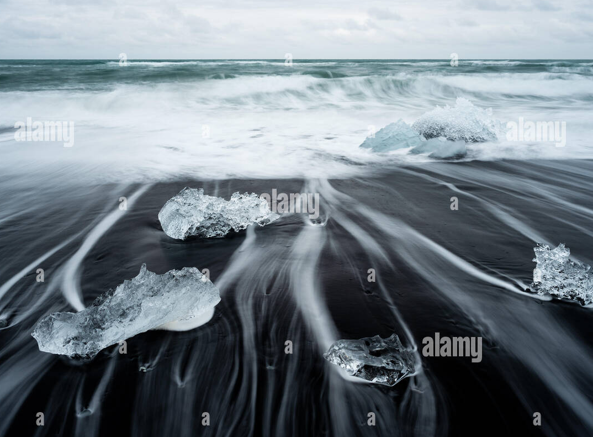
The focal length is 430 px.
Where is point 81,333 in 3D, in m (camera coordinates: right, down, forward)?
(-1.10, 0.59, 2.19)

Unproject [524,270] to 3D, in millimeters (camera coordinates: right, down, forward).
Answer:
(1617, 374, 3109)

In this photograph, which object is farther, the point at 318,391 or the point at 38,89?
the point at 38,89

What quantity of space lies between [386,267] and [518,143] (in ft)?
18.4

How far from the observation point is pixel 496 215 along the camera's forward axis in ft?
14.0

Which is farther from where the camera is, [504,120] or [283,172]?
[504,120]

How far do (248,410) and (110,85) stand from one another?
657 inches

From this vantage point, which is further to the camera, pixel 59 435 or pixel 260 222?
pixel 260 222

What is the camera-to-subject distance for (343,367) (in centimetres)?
216

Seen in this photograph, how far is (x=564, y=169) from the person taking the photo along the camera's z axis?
6039 millimetres

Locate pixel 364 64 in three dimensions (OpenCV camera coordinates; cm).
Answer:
(470, -1059, 3041)

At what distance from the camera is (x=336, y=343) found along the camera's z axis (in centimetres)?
226

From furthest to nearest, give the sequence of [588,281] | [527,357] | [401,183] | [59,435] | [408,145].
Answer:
[408,145], [401,183], [588,281], [527,357], [59,435]

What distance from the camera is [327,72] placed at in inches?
840

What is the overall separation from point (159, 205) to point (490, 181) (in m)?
3.94

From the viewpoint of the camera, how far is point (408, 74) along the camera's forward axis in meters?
20.9

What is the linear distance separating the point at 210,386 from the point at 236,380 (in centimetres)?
13

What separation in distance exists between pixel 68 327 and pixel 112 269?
94 centimetres

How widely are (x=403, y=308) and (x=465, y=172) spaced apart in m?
3.72

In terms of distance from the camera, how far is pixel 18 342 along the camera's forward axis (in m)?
2.35

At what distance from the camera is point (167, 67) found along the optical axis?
83.9ft

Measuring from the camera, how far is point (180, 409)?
6.34 feet

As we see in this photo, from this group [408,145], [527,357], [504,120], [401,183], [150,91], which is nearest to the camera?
[527,357]
